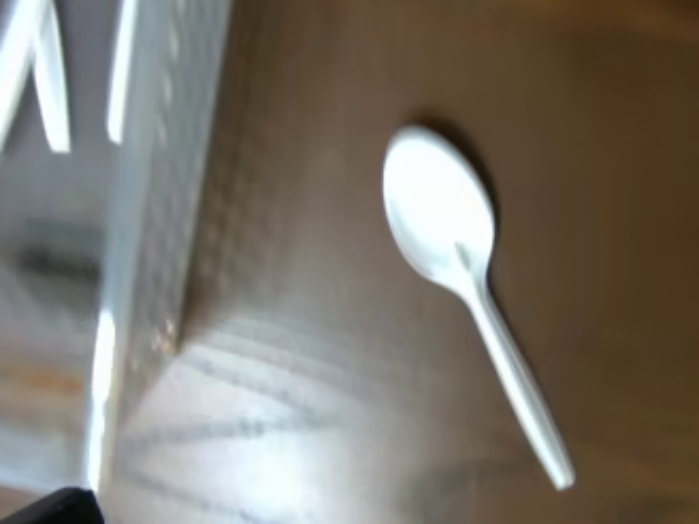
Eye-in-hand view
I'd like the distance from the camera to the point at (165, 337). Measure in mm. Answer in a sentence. Along the camera's viewing axis, the point at (165, 337) is 307 millimeters out.
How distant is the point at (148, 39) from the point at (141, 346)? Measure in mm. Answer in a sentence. A string stretched from the point at (141, 346) to the point at (148, 39) would measure 127 millimeters.
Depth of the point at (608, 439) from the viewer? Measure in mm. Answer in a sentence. The point at (608, 439) has a depth from the camera of 290 millimeters.
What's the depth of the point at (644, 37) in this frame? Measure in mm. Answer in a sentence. The camera's distance to the point at (644, 37) comes out to 254 millimeters.
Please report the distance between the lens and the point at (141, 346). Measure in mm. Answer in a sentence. The point at (141, 346) appears at a camera distance of 310 millimeters.
